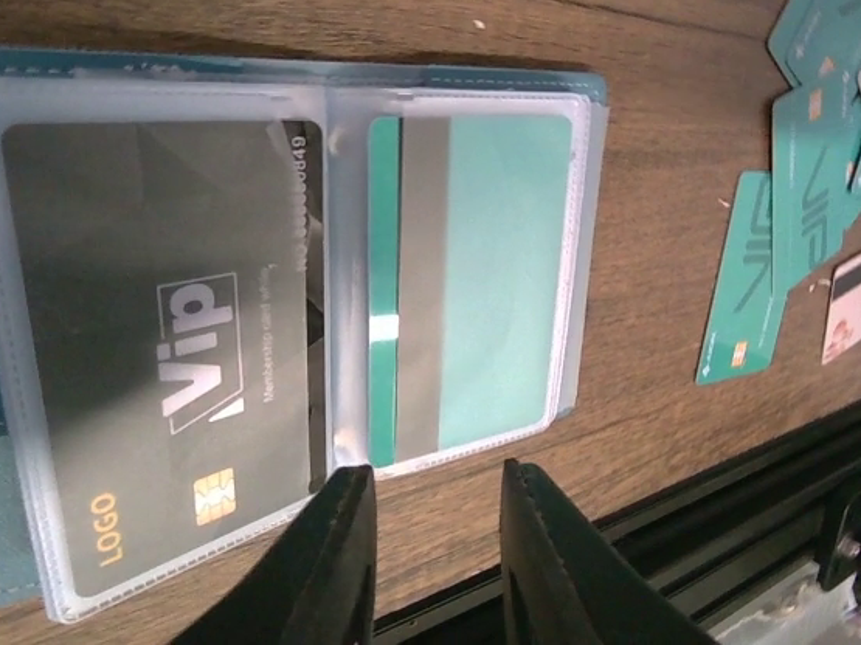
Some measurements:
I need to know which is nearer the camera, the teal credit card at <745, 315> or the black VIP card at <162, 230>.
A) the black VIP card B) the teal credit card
A
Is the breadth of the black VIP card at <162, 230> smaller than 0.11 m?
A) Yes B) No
A
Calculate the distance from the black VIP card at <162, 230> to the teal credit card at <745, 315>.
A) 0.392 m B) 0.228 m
B
